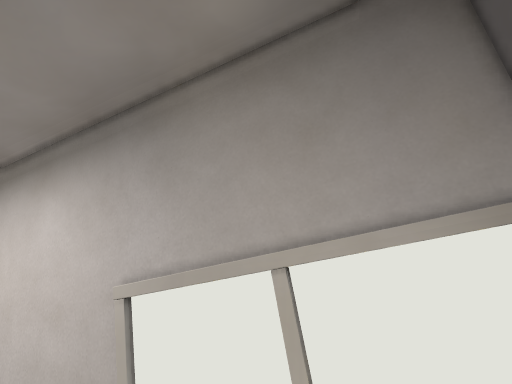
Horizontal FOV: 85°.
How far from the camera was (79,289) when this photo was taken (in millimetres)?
977

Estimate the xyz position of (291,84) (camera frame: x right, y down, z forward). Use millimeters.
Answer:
(104, -316, 828)

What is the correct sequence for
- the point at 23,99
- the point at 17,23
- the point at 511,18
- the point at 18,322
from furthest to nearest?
the point at 18,322 → the point at 23,99 → the point at 17,23 → the point at 511,18

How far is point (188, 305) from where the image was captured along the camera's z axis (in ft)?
2.626

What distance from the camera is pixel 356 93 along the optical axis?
0.748 m

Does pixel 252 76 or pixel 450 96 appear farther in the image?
pixel 252 76

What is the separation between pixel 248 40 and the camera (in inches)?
34.11

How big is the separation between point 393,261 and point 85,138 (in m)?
1.172

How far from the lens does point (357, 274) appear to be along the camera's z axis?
25.72 inches

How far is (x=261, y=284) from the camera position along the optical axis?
73.4 cm

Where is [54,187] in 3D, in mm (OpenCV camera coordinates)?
(-817, -18, 1141)

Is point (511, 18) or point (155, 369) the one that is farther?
point (155, 369)

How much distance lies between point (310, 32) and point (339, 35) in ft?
0.293

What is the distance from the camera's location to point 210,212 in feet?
2.764

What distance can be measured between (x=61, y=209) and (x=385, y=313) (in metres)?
1.164

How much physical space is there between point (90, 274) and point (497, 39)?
4.333 ft

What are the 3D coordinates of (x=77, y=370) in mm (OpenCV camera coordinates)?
(-576, 576, 909)

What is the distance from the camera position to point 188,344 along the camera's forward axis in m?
0.776

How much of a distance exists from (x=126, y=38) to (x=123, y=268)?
0.696 metres

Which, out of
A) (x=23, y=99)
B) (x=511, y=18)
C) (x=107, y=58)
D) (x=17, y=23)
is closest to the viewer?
(x=511, y=18)

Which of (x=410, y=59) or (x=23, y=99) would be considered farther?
(x=23, y=99)

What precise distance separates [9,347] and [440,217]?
148.0 cm

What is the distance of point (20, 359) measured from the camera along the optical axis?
1015 mm
